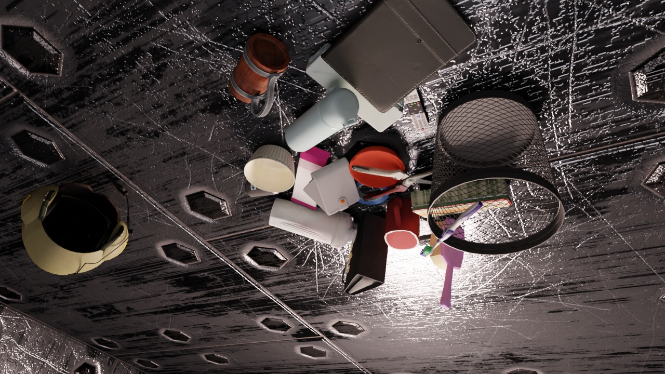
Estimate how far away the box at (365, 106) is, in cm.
88.4
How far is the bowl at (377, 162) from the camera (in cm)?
104.3
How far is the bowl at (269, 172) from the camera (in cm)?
108.0
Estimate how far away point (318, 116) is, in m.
0.878
